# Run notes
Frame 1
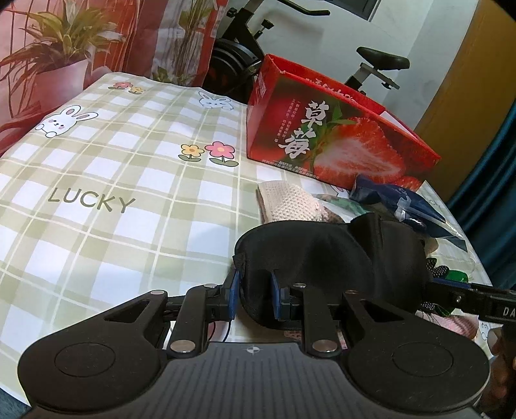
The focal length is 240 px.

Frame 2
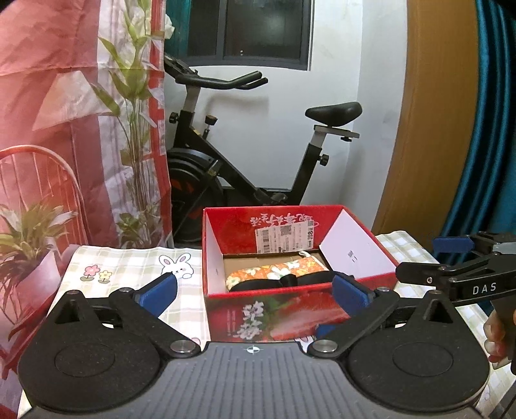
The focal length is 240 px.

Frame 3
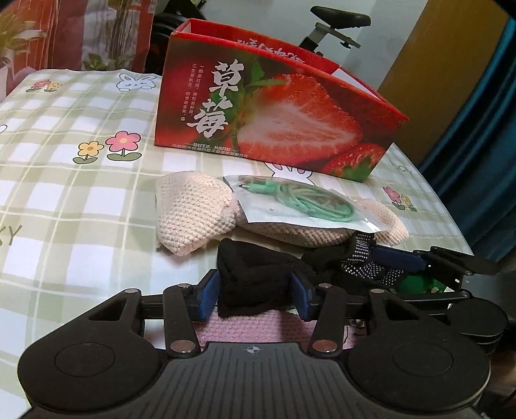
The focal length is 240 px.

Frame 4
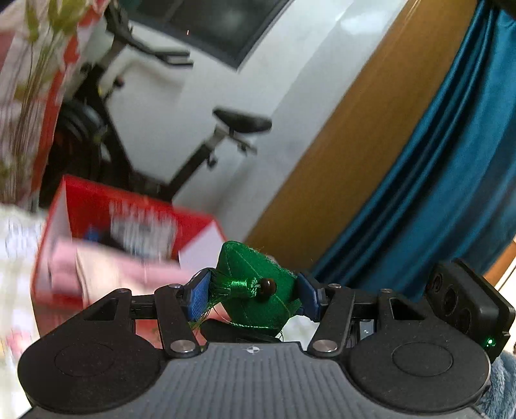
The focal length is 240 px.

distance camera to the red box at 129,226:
39.9 cm.
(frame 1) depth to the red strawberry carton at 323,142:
30.3 cm.
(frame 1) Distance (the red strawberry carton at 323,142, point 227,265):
20.9 cm.
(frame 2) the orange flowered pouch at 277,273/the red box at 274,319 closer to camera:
The red box.
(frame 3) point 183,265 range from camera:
17.3 cm.
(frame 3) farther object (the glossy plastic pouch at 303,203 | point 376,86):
Point 376,86.
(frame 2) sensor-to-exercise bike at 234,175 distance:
109.5 cm.
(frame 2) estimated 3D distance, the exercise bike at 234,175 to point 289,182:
39.8 cm.
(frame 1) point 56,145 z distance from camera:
21.5 cm.
